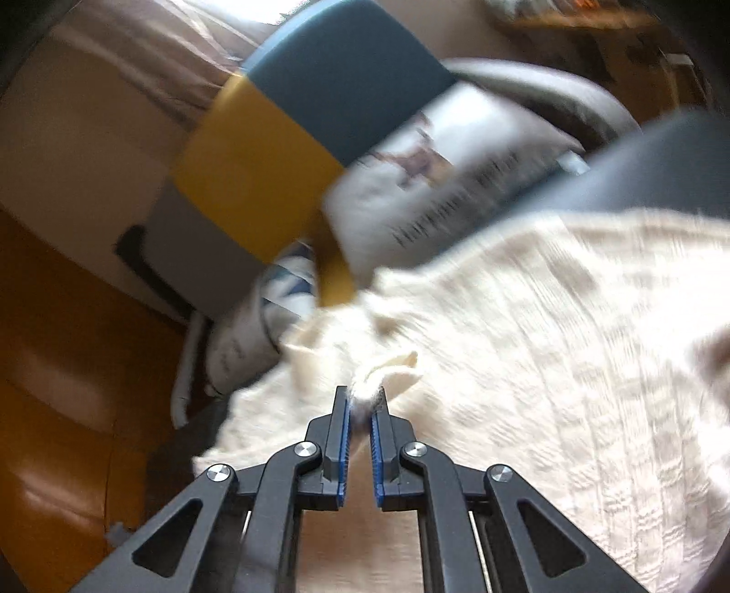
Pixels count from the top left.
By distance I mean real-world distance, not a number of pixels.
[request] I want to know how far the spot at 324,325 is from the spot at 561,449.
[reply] 23.1 centimeters
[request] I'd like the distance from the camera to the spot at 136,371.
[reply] 102.9 centimeters
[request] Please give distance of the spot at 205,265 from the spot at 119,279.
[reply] 77.5 centimeters
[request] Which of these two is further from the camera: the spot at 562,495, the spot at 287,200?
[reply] the spot at 287,200
